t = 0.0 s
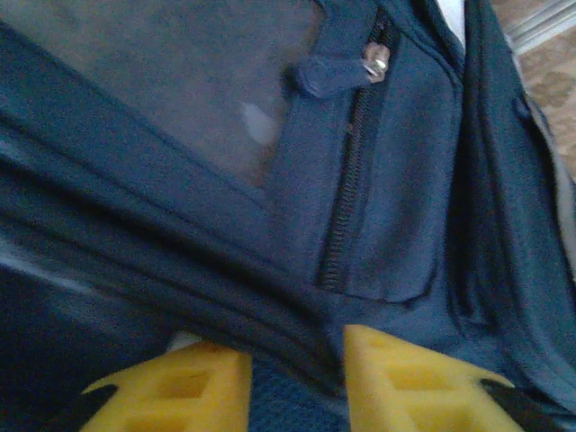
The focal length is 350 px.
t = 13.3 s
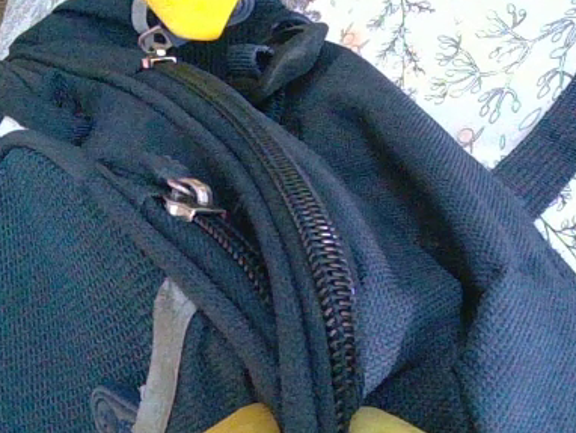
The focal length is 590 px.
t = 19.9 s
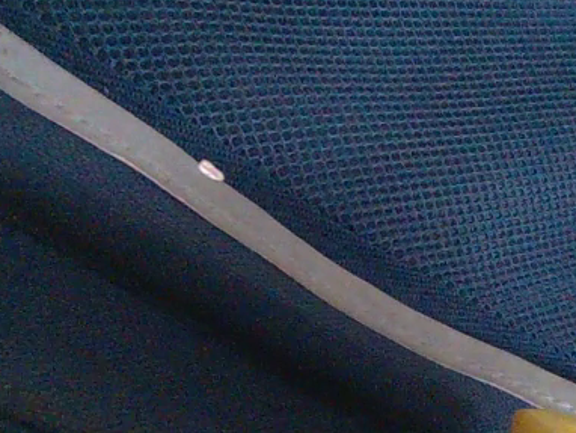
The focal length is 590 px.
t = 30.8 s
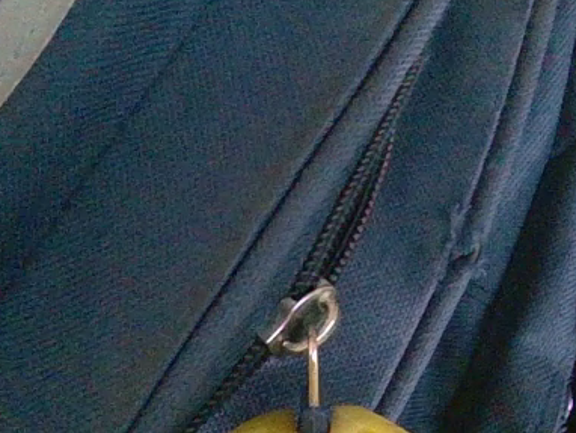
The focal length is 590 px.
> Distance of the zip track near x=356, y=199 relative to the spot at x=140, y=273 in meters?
approx. 0.038 m
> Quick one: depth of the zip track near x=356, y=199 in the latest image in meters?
approx. 0.102 m
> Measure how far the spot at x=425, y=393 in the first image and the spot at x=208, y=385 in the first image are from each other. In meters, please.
approx. 0.039 m
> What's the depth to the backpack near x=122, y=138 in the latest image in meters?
approx. 0.096 m
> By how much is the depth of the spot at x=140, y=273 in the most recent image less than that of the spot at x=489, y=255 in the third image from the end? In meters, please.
0.023 m
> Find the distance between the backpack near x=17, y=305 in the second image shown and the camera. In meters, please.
approx. 0.151 m
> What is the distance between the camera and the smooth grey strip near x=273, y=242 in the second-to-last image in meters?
approx. 0.092 m
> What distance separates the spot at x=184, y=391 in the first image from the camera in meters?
approx. 0.068 m
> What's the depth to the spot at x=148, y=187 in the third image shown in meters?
approx. 0.087 m
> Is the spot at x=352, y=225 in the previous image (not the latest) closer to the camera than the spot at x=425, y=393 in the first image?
no
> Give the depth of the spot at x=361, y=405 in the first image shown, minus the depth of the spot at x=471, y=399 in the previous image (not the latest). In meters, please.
-0.031 m
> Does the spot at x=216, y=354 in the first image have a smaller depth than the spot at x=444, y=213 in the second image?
yes
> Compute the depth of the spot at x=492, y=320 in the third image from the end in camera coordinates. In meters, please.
approx. 0.100 m
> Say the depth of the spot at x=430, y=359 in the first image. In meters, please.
approx. 0.071 m
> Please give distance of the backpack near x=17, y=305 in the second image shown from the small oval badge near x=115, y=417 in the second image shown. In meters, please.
approx. 0.045 m
